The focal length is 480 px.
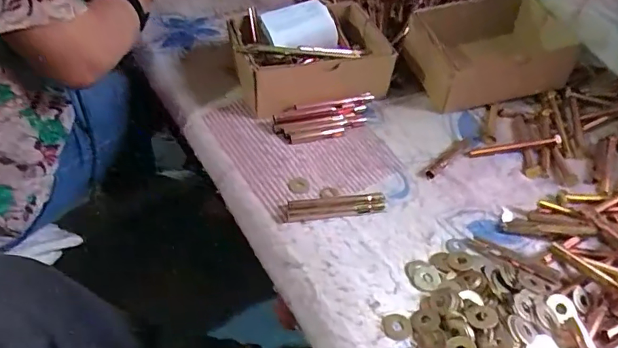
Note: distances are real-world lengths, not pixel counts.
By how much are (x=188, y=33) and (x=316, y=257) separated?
429 mm

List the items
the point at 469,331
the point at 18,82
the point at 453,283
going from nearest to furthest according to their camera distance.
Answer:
the point at 469,331, the point at 453,283, the point at 18,82

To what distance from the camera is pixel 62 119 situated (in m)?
0.63

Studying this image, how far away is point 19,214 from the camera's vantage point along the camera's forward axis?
0.59 m

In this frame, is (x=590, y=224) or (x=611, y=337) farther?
(x=590, y=224)

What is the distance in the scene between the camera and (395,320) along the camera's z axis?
0.42 m

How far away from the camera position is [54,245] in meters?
0.67

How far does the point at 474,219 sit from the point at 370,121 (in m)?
0.18

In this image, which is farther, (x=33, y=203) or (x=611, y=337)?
(x=33, y=203)

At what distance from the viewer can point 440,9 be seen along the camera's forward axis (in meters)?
0.64

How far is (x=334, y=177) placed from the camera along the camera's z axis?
0.54 meters

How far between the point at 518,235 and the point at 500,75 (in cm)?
20.8

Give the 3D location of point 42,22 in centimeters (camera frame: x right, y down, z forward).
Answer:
(-26.6, -15.1, 48.2)

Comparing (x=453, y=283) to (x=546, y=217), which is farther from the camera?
(x=546, y=217)

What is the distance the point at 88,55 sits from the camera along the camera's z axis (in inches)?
20.73

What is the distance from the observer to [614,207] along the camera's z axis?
0.52m

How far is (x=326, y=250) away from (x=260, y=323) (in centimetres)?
50.3

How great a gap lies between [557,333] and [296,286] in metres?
0.23

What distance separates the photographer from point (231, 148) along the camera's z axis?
0.56m

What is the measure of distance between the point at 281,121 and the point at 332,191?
111 millimetres

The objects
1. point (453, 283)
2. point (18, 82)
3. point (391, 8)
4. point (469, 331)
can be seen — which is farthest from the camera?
point (391, 8)

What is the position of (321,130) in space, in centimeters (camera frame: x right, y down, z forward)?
(1.5, -5.2, 57.9)

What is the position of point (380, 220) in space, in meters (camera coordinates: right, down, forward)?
(0.075, 0.048, 0.506)
